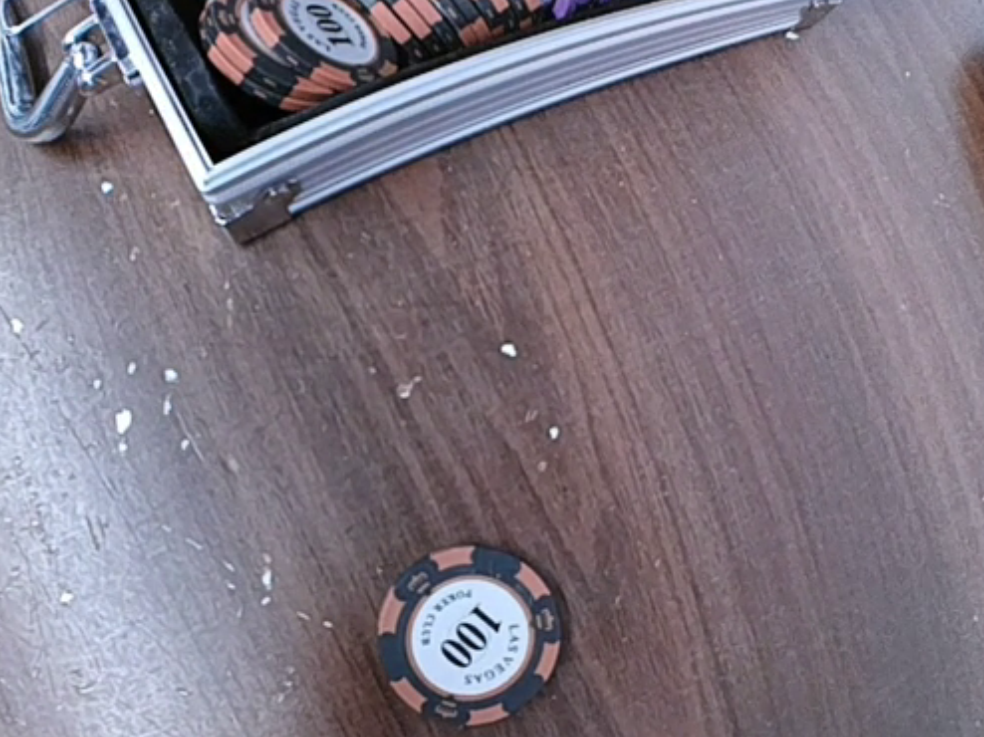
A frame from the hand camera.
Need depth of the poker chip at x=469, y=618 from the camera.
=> About 14.2 cm.
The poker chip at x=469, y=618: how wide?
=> 4.0 cm
